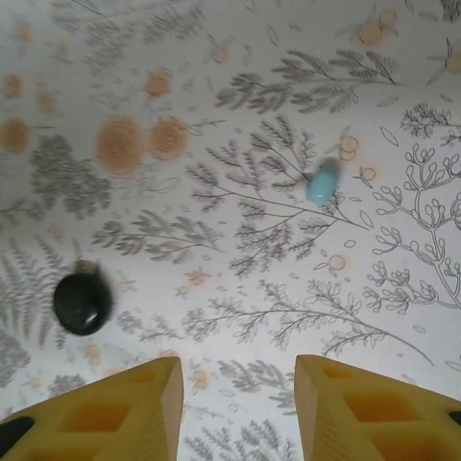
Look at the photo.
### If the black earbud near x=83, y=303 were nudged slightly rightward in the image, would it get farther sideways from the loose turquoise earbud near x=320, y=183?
No.

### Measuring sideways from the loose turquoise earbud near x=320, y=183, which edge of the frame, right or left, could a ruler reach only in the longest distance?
Left.

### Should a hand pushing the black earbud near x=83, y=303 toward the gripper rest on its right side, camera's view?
No.

